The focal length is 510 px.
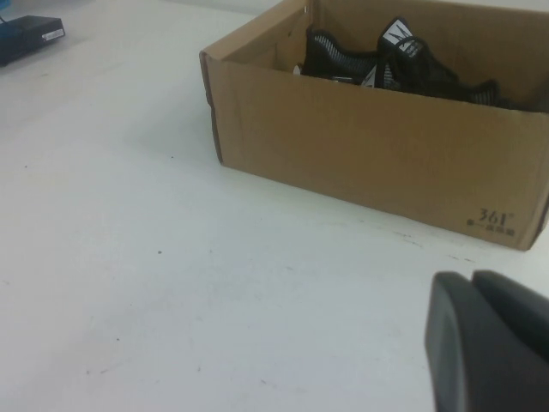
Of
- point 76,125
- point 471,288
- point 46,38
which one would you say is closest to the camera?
point 471,288

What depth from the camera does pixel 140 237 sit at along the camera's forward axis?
1.603 feet

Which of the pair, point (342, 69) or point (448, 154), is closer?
point (448, 154)

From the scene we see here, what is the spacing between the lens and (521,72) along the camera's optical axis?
540 millimetres

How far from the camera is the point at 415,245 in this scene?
17.19 inches

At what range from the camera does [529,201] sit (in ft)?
1.25

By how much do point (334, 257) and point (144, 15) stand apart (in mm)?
796

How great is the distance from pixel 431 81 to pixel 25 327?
0.42 m

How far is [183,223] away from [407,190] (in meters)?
0.21

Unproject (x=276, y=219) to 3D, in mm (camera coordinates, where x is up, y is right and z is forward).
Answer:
(-7, 9, 486)

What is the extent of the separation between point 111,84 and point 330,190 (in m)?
0.45

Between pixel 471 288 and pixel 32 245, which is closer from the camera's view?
pixel 471 288

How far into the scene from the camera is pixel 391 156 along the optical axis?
0.42m

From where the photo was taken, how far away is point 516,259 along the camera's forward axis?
41.1 cm

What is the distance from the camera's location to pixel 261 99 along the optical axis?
1.548 feet

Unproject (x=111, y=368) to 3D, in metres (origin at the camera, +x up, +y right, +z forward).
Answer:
(-0.113, -0.112, 0.374)

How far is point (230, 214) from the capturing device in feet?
1.64
